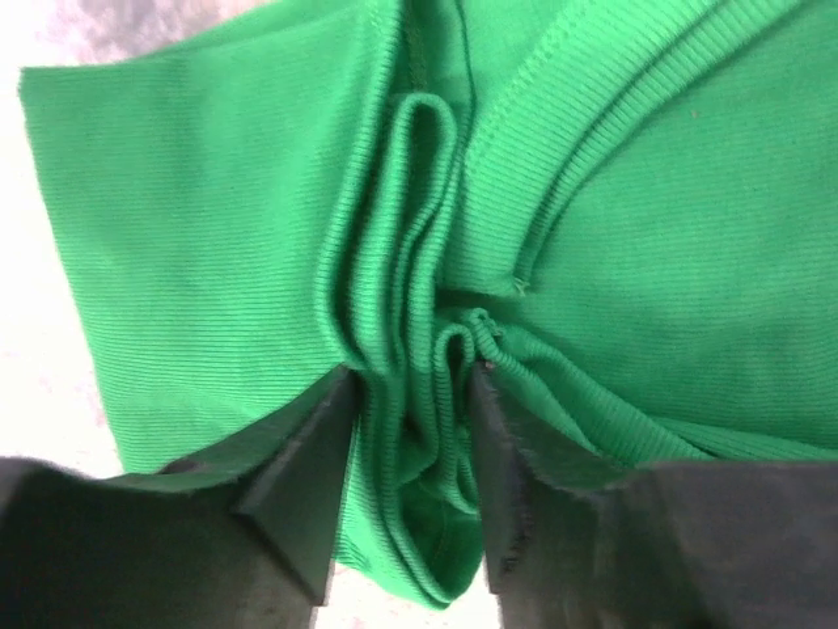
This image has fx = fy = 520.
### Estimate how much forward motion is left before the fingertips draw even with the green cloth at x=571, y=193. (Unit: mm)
About 22 millimeters along the axis.

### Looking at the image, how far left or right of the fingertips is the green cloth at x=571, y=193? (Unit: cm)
About 4.0 centimeters right, I think.

